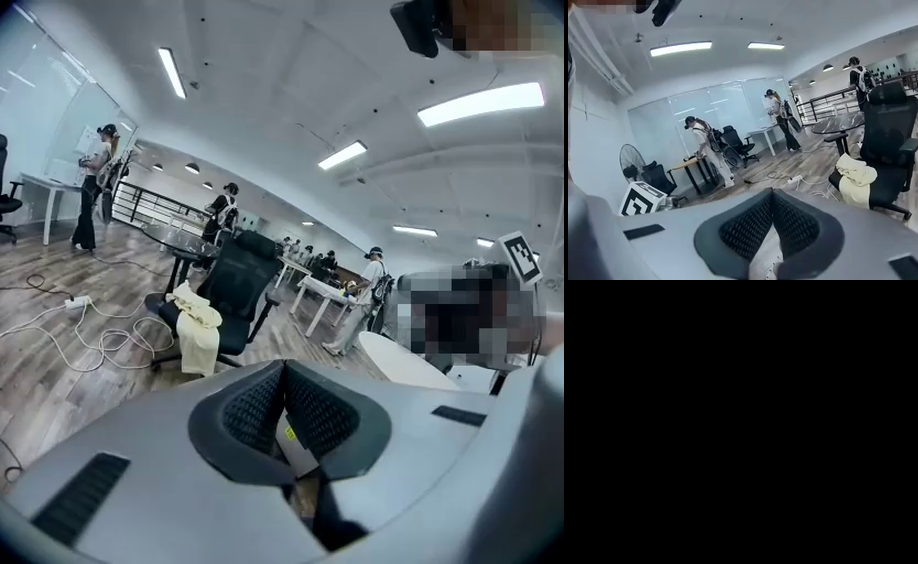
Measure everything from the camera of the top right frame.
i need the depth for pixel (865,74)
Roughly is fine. 1.6 meters
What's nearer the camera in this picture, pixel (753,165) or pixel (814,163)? Pixel (814,163)
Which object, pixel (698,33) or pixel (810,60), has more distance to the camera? Pixel (810,60)
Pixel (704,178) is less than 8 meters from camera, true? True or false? True
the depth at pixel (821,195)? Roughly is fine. 1.3 meters
